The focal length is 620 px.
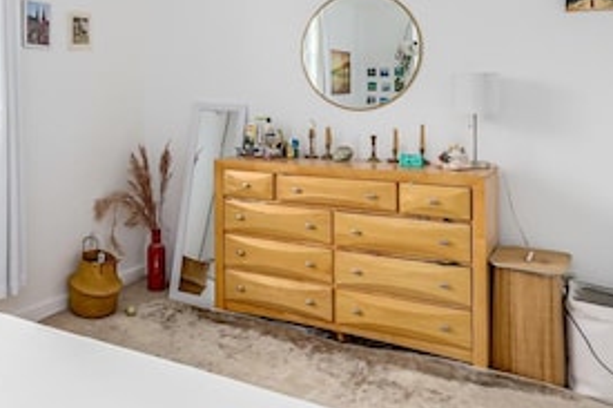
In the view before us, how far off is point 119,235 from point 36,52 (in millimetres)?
1543

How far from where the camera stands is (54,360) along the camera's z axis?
5.72 ft

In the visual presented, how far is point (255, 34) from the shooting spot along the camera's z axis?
4.33m

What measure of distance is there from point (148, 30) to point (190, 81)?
56 cm

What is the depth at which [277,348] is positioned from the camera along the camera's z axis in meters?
3.63

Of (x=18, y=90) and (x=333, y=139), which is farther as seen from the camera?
(x=333, y=139)

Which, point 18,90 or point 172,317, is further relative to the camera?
point 172,317

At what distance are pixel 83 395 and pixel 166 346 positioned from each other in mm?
2003

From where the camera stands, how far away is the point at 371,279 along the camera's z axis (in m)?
3.69

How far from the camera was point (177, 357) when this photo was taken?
3435 mm

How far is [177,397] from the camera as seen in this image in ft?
5.28

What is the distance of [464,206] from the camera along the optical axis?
3451 millimetres

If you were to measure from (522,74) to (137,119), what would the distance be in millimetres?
2608

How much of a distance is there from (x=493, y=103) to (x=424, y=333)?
1279mm

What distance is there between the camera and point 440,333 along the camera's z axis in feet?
11.8

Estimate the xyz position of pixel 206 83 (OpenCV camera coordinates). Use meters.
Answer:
(-0.74, -0.89, 4.49)

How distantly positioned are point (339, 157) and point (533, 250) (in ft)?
3.70

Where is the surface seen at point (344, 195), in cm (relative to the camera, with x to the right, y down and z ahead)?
(18, -7, 367)

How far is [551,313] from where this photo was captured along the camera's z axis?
3.43 meters

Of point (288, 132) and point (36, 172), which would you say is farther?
point (288, 132)

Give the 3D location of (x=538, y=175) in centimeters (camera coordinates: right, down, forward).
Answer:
(123, -20, 386)
